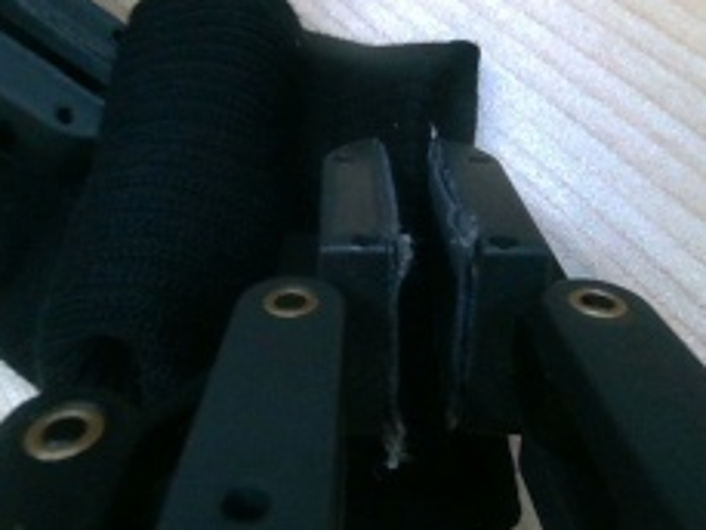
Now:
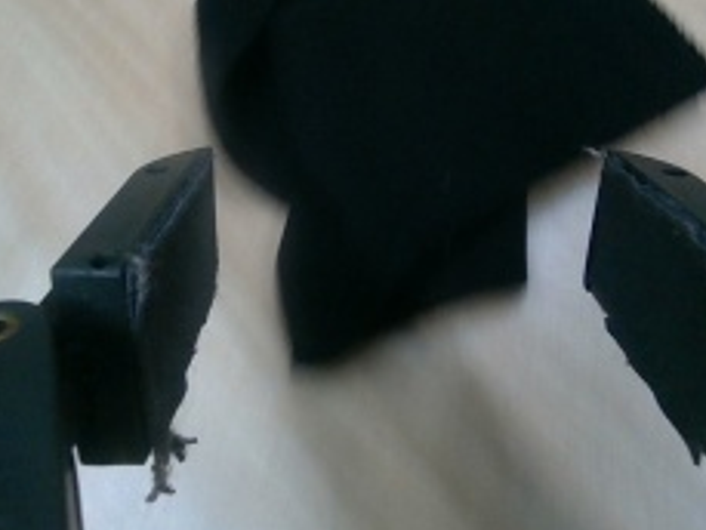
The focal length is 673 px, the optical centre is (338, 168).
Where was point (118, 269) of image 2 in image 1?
on the gripper
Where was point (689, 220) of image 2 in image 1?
on the gripper
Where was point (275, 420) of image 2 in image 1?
out of view
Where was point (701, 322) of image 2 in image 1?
on the gripper
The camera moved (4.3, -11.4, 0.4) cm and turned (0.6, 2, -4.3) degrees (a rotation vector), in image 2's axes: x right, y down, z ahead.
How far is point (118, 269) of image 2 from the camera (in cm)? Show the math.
In image 1: it moves with the camera, so can't triangulate
Depth: about 6.7 cm
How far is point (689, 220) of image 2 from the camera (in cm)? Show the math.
In image 1: it moves with the camera, so can't triangulate
Depth: about 7.9 cm
